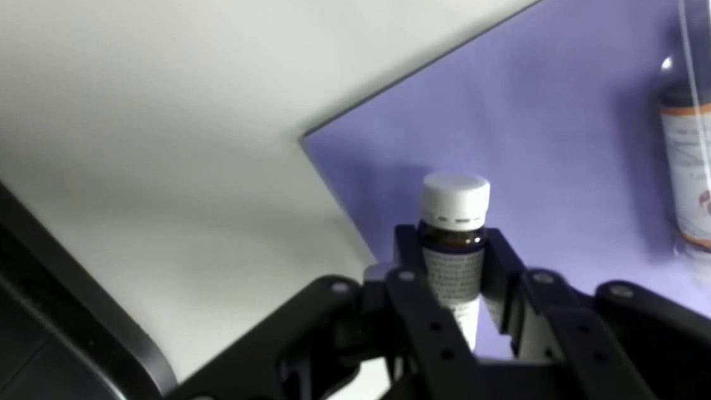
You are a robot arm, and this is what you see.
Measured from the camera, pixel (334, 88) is 0.159 m away.
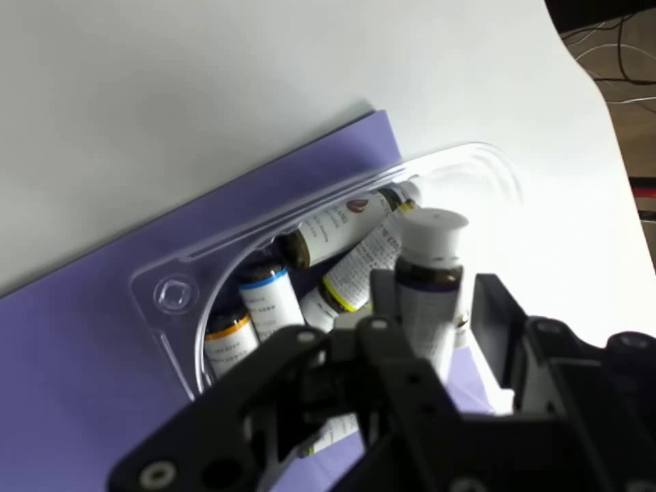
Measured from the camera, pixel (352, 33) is 0.258 m away.
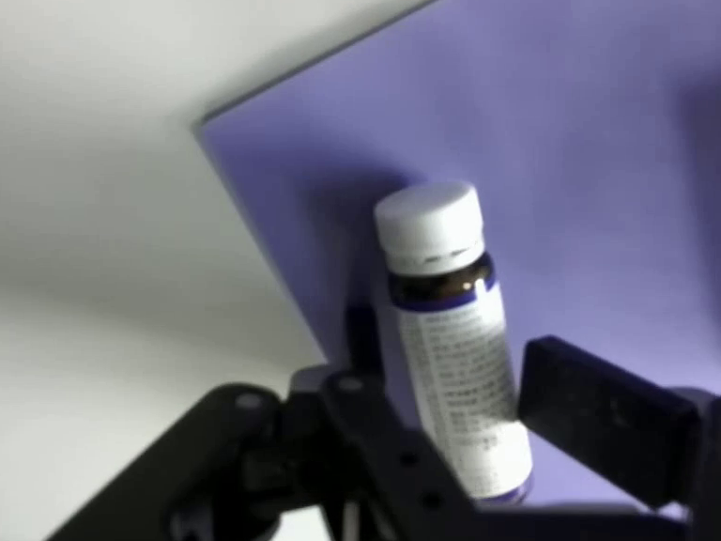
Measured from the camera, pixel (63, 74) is 0.139 m away.
